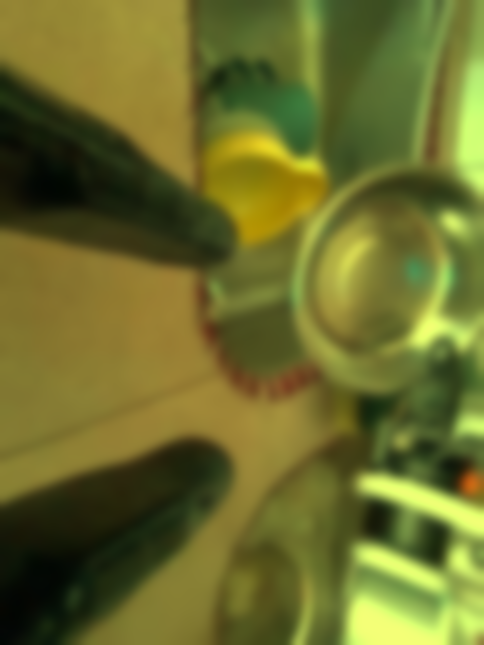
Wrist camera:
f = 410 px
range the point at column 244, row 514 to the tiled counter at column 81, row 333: 0.18m.
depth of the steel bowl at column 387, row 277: 0.28m.
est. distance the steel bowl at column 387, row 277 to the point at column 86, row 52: 0.22m.
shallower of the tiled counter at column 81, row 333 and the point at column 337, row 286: The tiled counter at column 81, row 333.
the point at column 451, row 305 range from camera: 0.28m.
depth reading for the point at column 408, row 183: 0.25m.
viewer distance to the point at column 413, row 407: 0.25m.
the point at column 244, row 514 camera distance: 0.28m.
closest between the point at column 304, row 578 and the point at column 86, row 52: The point at column 86, row 52.
